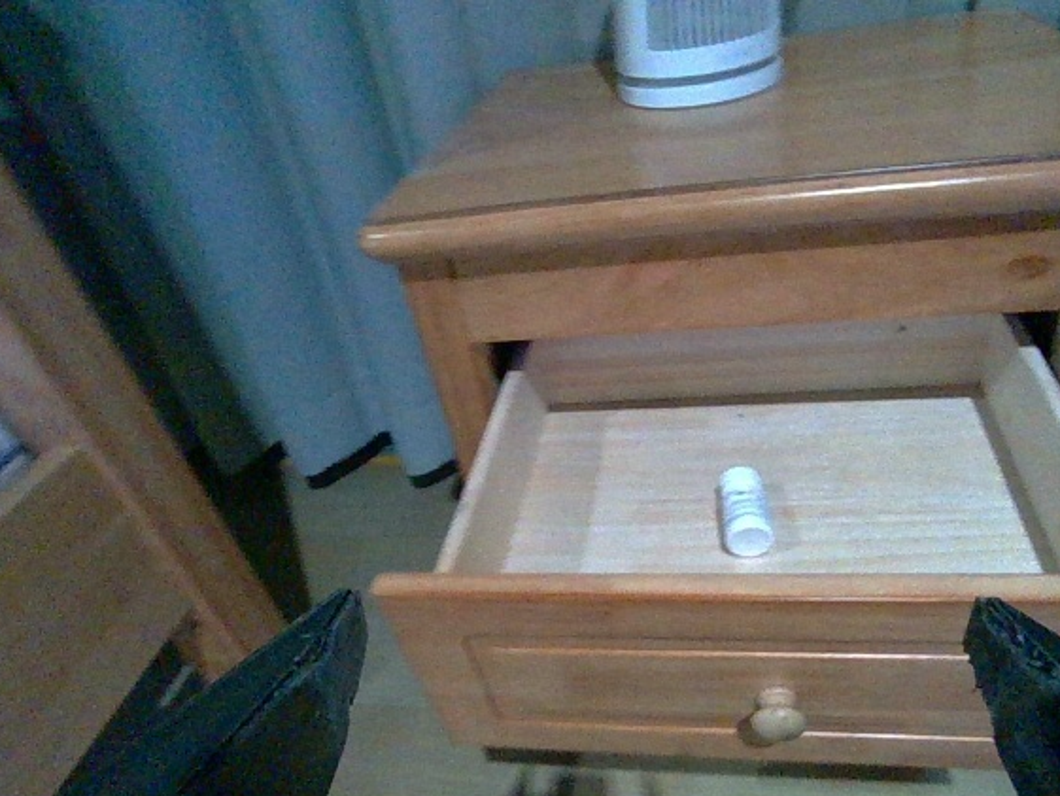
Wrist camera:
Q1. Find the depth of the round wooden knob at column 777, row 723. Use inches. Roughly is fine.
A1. Around 14 inches

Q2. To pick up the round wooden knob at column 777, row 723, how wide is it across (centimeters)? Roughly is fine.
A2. Around 2 centimeters

